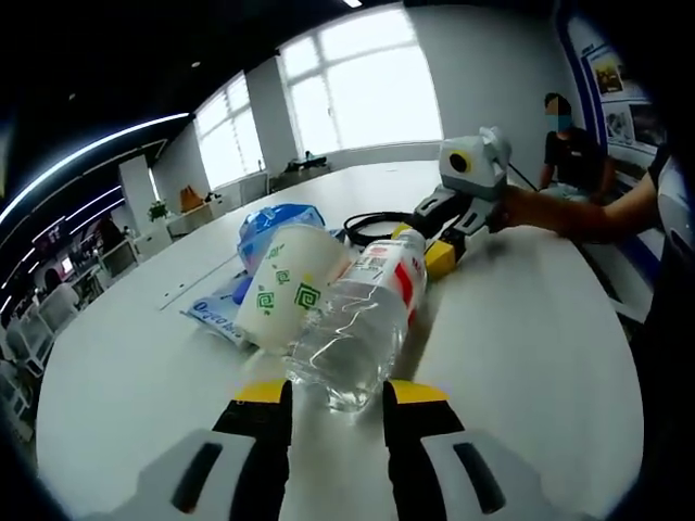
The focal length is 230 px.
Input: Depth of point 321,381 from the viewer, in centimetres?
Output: Around 11.0 centimetres.
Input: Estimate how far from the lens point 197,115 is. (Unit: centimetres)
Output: Around 310.4 centimetres.
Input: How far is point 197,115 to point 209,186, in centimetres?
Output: Around 164.0 centimetres.
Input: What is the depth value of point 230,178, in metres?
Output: Around 3.507 metres.
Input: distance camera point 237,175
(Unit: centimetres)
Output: Around 340.0 centimetres.
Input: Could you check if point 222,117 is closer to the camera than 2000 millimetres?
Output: No.
